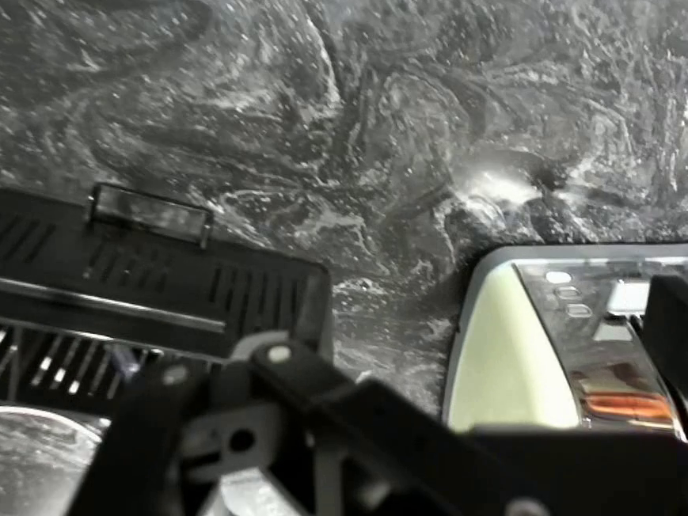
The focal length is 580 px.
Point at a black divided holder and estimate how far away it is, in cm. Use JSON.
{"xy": [36, 293], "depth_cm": 29.4}
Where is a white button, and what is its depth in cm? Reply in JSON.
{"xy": [557, 277], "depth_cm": 38.5}
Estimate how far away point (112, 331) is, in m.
0.292
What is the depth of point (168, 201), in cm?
37.1
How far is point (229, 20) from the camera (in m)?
0.324
